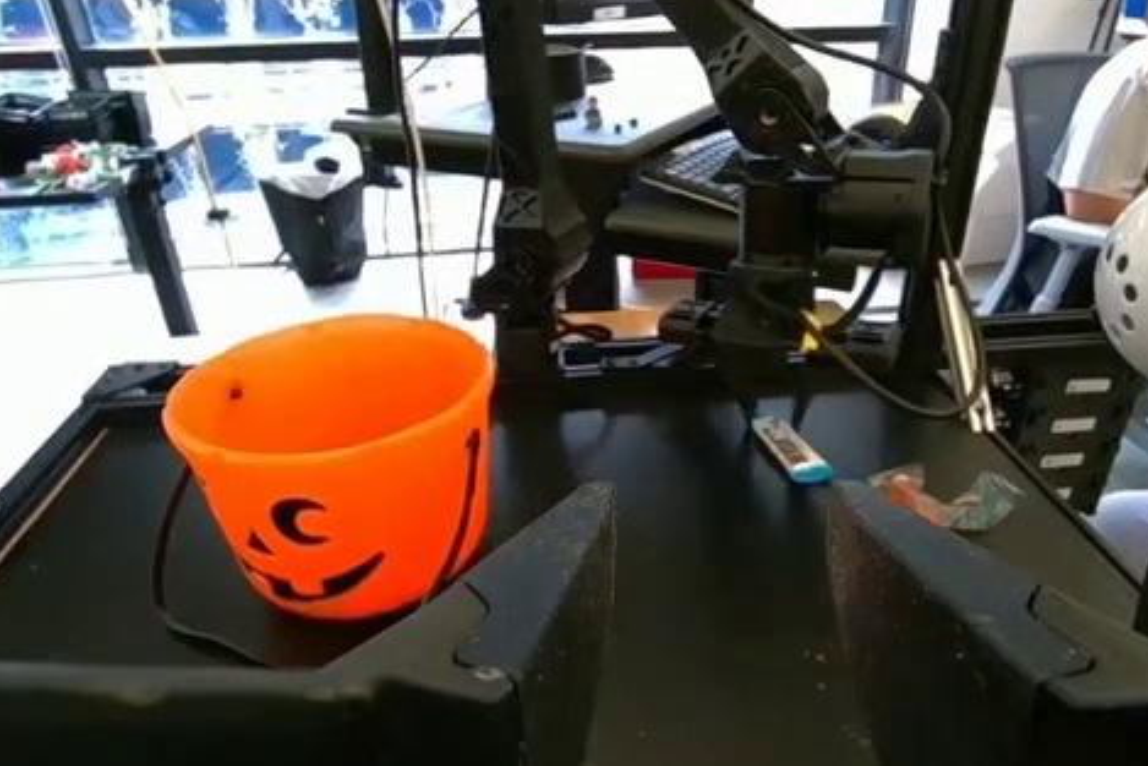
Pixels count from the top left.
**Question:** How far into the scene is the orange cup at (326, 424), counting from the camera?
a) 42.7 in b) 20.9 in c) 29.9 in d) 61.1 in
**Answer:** b

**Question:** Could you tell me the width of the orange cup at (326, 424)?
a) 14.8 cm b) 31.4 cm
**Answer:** a

